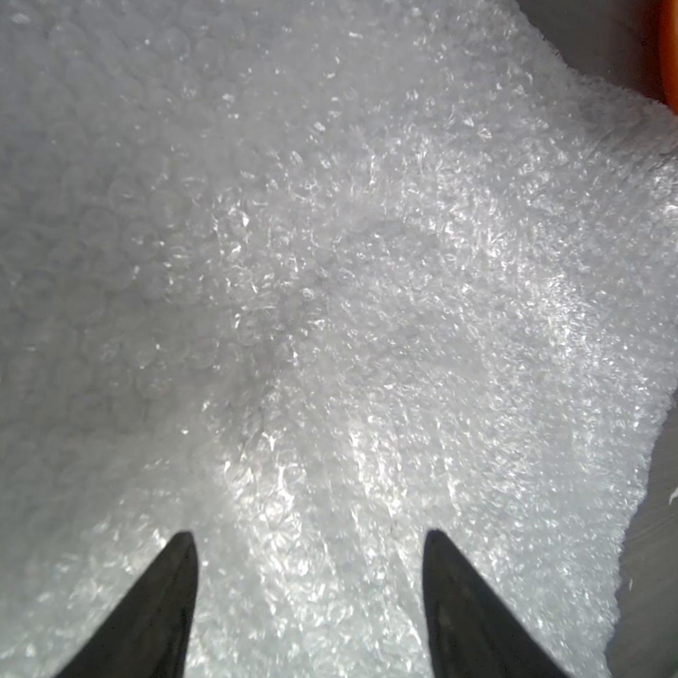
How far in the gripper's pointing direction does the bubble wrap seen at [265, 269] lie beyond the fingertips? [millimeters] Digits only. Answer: 75
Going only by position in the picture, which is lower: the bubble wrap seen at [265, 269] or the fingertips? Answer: the fingertips
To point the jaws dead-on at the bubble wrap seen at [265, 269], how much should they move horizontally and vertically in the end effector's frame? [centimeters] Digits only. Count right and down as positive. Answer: (-1.0, -4.4)
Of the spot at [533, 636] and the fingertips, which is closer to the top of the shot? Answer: the fingertips
